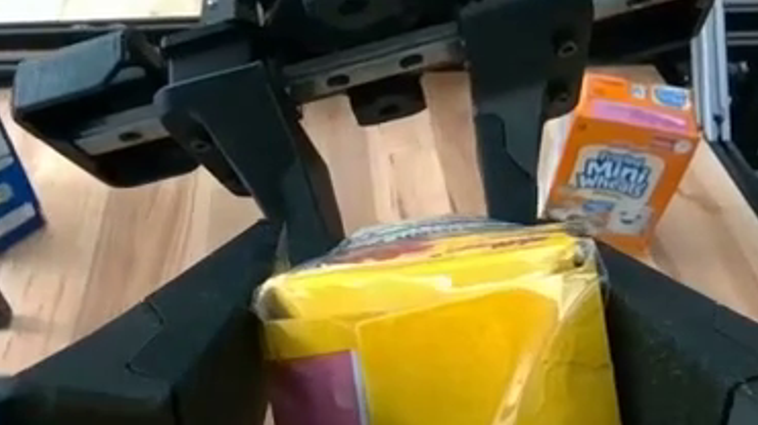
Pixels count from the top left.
What is the depth value of the yellow box at <438, 356>? Measure in centimetres. Answer in JSON.
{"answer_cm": 7.5}

